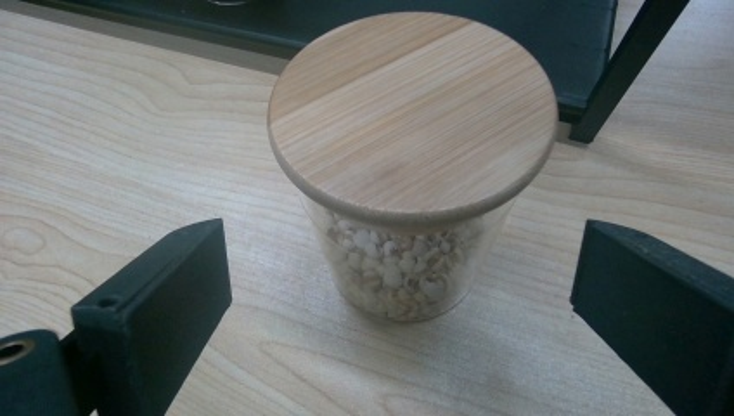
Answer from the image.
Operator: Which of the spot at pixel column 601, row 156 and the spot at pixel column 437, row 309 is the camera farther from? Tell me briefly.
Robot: The spot at pixel column 601, row 156.
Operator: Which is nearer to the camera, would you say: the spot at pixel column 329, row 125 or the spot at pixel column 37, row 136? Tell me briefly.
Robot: Looks like the spot at pixel column 329, row 125.
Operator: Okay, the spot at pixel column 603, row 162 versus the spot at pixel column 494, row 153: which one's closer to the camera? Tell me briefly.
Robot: The spot at pixel column 494, row 153 is nearer.
